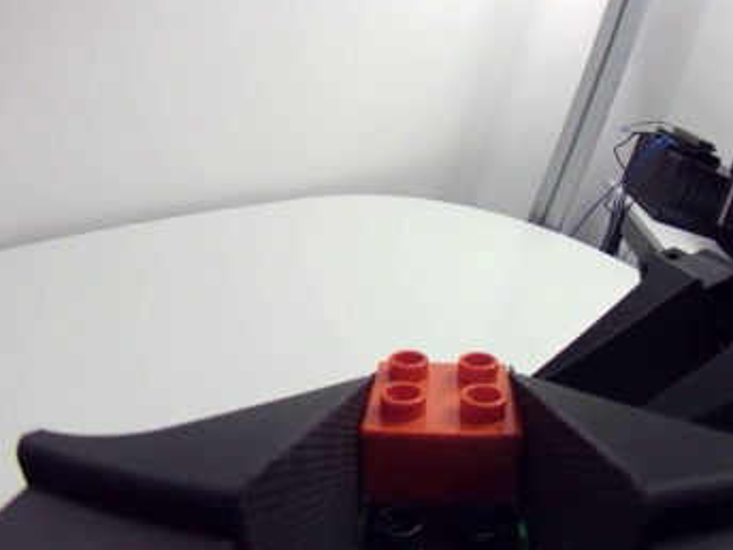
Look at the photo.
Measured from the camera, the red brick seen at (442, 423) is 9 centimeters away.
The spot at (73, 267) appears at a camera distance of 52 centimeters.
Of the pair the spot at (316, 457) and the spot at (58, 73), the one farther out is the spot at (58, 73).
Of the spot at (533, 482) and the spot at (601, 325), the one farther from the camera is the spot at (601, 325).
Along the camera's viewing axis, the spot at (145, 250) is 58 centimeters out.
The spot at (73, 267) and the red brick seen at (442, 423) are 57 centimeters apart.
